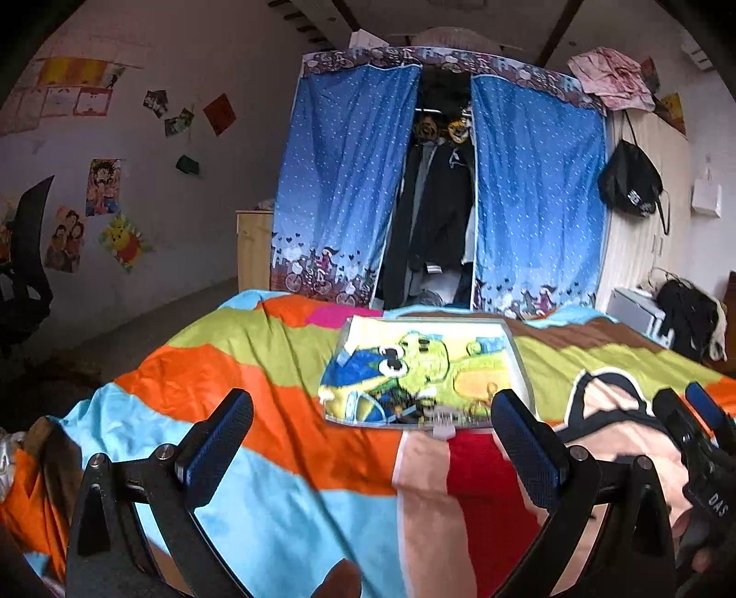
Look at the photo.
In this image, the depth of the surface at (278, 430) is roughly 39.2 cm.
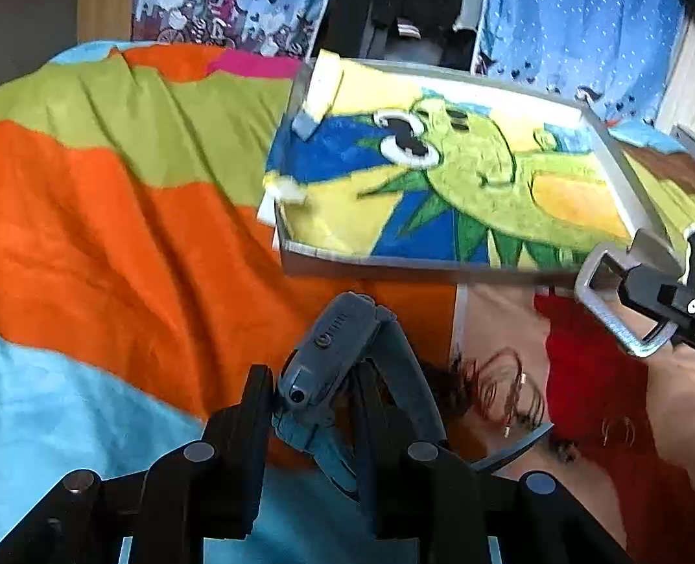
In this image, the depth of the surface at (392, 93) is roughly 37.7 cm.
